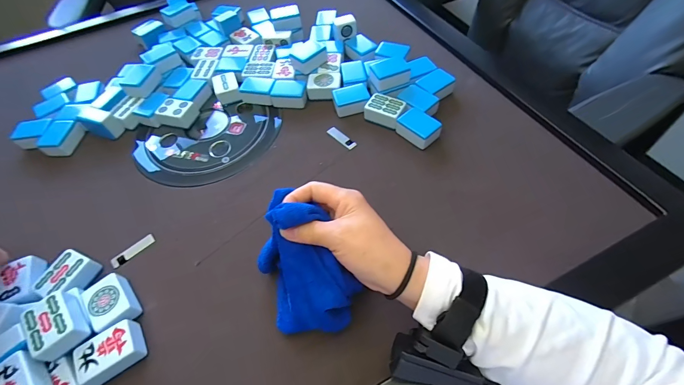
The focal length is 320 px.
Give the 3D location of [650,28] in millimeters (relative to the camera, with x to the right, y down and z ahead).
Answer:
(556, -296, 573)

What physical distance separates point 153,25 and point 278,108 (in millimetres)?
330

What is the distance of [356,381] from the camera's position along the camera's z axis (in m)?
0.30

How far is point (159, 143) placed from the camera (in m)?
0.48

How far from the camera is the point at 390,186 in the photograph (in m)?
0.42

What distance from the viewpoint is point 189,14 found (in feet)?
2.05

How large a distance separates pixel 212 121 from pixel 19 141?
285 mm

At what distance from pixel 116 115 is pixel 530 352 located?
601mm

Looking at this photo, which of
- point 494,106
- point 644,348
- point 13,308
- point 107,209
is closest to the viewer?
point 644,348

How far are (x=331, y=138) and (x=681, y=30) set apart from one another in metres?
0.60

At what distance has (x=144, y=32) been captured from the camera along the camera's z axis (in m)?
0.60

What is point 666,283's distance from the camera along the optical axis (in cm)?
101.8

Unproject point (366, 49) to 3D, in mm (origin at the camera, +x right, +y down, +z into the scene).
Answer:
(42, -246, 548)

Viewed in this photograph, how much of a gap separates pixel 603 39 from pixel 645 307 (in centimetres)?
91.7

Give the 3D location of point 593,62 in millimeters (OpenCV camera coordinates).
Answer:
(528, -273, 668)

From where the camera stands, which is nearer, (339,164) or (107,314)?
(107,314)

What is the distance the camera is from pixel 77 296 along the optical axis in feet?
1.11

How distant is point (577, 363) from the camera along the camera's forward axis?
0.763 ft

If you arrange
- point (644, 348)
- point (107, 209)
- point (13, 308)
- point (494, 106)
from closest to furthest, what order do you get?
point (644, 348), point (13, 308), point (107, 209), point (494, 106)

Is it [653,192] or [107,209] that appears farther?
[107,209]

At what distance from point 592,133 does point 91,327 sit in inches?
24.94

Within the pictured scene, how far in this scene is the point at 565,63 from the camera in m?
0.72

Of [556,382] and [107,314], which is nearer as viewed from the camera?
[556,382]
